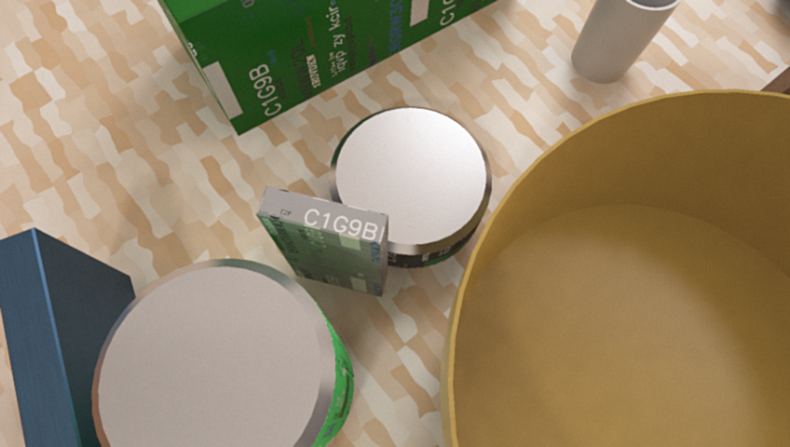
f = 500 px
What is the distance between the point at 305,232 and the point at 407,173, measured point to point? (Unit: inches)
3.3 in
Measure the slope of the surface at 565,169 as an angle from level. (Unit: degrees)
86°
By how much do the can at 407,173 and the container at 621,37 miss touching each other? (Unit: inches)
3.8 in
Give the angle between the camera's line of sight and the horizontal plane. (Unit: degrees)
70°
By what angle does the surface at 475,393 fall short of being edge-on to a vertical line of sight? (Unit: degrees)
90°
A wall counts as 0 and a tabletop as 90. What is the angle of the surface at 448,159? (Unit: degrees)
90°
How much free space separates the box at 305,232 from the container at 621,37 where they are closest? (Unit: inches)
7.1 in
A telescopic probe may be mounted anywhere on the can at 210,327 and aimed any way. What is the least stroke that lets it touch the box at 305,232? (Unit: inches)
0.8 in
